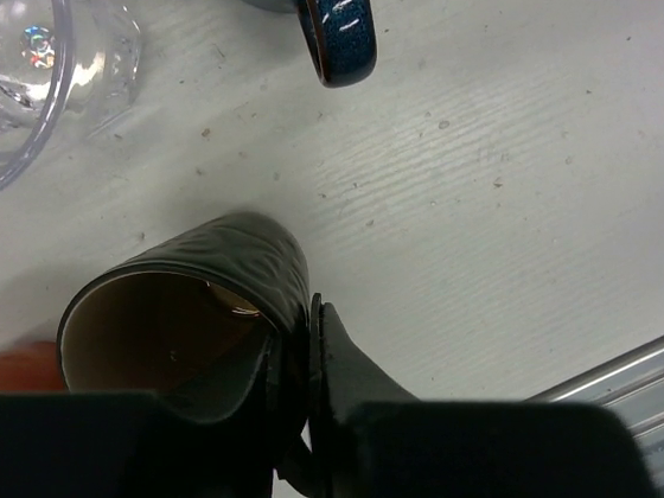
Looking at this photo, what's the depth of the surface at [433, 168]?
0.193m
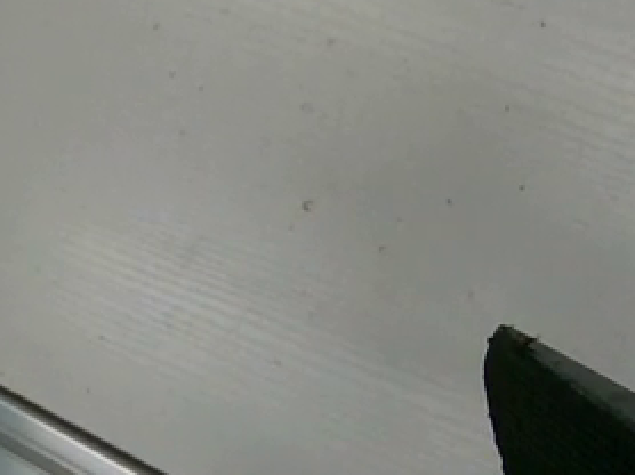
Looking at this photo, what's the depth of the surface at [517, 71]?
0.307m
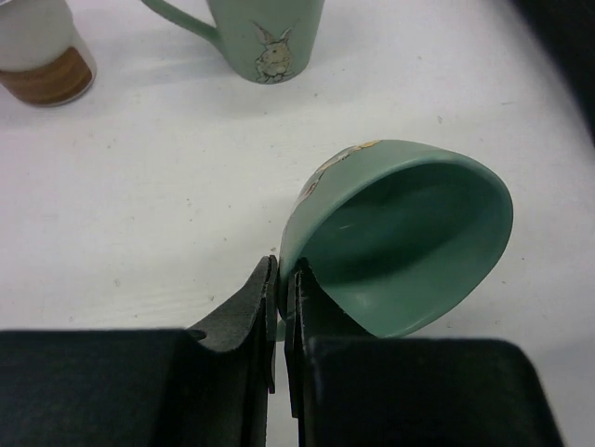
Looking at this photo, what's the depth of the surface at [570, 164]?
0.278m
